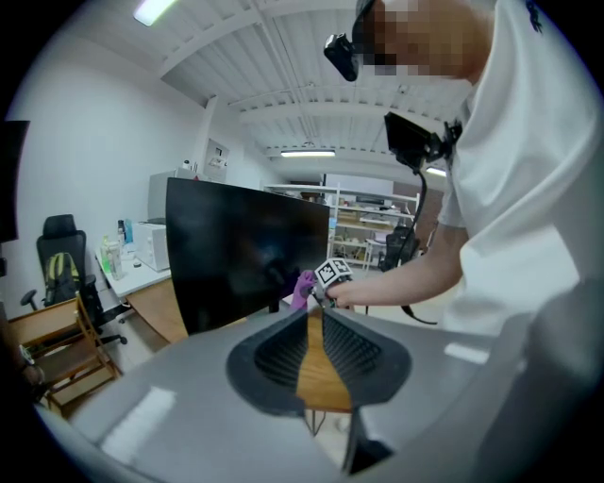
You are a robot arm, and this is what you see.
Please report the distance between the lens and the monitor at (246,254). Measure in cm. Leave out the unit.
35.2

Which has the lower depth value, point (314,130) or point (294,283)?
point (294,283)

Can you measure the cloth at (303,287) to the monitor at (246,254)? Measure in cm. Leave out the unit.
25.9

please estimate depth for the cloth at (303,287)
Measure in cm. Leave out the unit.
51.6

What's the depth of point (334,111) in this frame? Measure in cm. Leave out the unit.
155.1

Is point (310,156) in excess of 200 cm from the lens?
Yes.

